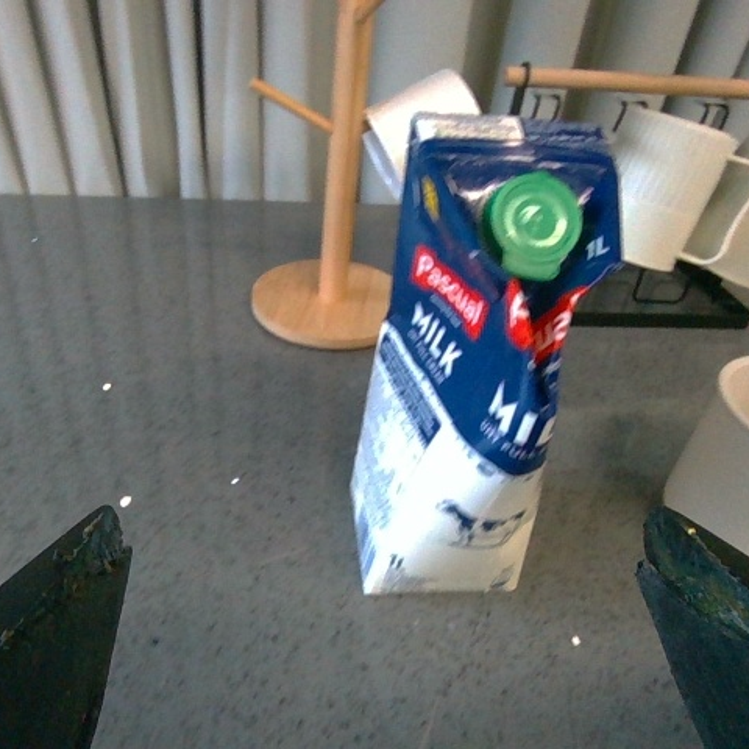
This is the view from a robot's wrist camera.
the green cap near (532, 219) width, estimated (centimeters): 3
